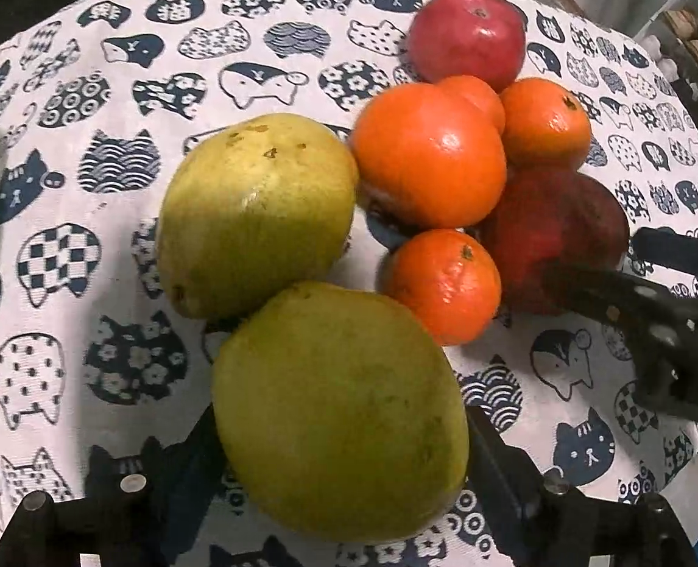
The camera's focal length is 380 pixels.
**Question:** Tell me by how much the red apple at pixel column 467, row 36 is farther from the camera than the spot at pixel column 541, row 223. Roughly is fine.
**Answer:** Approximately 3 cm

**Question:** Tell me by how much the spot at pixel column 235, row 114 is farther from the camera than the cat-print tablecloth at pixel column 101, row 239. Roughly is fine.
**Answer:** Approximately 4 cm

**Question:** Distance of the spot at pixel column 141, row 283 relative to the red apple at pixel column 467, row 36? Roughly is fine.
**Answer:** Approximately 20 cm

**Question:** The spot at pixel column 334, row 365 — depth? Roughly is fine.
**Answer:** Approximately 8 cm

**Question:** what is distance between the spot at pixel column 186, row 497 and the cat-print tablecloth at pixel column 101, row 239
Roughly is fine.
**Answer:** Approximately 11 cm

